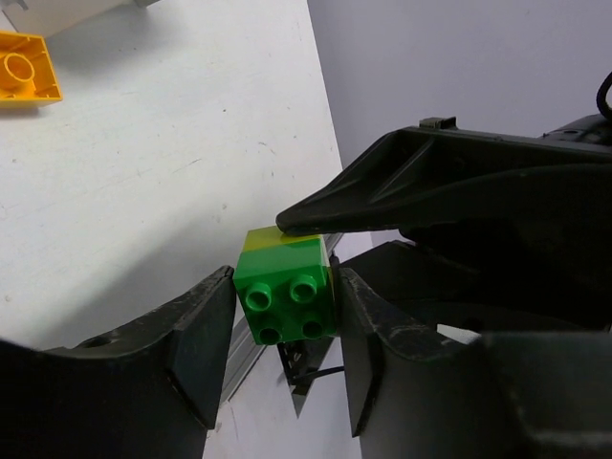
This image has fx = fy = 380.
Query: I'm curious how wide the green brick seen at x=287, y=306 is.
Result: For the green brick seen at x=287, y=306, the width is 0.034 m.
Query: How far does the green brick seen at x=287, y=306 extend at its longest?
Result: Based on the photo, the length of the green brick seen at x=287, y=306 is estimated at 0.049 m.
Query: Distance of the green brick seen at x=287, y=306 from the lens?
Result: The camera is separated from the green brick seen at x=287, y=306 by 0.135 m.
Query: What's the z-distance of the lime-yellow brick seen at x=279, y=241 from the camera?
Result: Along the camera's viewing axis, the lime-yellow brick seen at x=279, y=241 is 0.151 m out.
